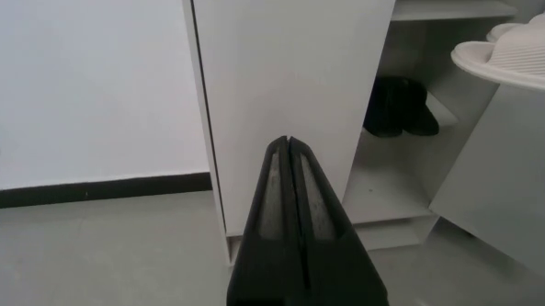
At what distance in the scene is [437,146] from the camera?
0.71 metres

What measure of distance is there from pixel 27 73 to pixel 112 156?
27.1cm

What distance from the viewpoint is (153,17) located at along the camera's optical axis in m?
0.61

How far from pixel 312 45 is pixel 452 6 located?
0.29 meters

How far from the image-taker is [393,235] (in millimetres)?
811

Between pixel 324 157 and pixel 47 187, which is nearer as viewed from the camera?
pixel 324 157

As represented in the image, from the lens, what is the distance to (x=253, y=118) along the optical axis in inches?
17.35

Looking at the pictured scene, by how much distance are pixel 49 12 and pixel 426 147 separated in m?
0.89

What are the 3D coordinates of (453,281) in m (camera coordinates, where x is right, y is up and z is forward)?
(0.456, -0.325, 0.753)

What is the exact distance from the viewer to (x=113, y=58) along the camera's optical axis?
0.65 meters

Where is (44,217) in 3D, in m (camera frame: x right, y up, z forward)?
(-0.676, -0.190, 0.855)

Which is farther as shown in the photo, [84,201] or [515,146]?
[84,201]

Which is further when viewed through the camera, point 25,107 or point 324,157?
point 25,107

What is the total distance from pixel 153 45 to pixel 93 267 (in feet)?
1.92

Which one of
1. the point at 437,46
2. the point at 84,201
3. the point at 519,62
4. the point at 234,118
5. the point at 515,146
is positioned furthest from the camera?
the point at 84,201

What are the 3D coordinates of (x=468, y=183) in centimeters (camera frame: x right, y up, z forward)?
(41.0, -6.4, 63.2)

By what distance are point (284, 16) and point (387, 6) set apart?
0.13m

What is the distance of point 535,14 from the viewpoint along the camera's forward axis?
1.536 ft

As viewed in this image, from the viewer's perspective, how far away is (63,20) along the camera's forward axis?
59.2 cm

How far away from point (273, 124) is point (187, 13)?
0.20 meters

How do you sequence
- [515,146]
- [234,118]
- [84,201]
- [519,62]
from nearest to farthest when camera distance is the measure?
[519,62]
[234,118]
[515,146]
[84,201]

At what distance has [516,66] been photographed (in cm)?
26.1

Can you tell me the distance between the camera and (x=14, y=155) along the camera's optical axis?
768mm
